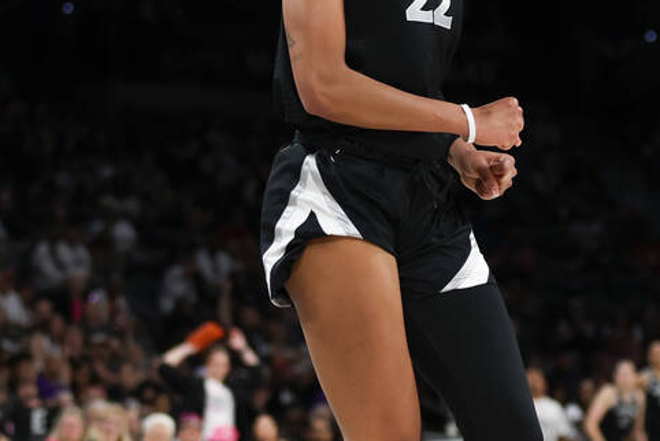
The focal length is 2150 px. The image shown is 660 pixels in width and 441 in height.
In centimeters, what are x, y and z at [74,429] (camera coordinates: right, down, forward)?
(-190, 156, 1613)

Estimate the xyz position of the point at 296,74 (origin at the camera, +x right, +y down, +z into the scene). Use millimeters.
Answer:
(-73, -318, 4716)

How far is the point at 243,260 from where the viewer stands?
24643 mm

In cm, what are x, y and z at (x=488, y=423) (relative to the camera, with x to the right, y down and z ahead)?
(35, 45, 469)

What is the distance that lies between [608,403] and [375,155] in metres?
15.0

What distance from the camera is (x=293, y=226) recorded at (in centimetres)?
469

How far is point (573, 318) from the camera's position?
1031 inches

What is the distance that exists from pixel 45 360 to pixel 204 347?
4.43ft

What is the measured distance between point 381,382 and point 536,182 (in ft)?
82.5

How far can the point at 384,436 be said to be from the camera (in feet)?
15.2

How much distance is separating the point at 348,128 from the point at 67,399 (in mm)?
12166

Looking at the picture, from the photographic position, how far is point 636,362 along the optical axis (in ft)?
81.7

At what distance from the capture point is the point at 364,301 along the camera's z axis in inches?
182

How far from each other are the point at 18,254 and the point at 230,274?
2549 mm

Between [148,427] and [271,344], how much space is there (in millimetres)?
5314

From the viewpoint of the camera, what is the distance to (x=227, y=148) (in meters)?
27.7

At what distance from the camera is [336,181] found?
4707 mm

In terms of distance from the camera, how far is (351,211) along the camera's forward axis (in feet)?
15.4
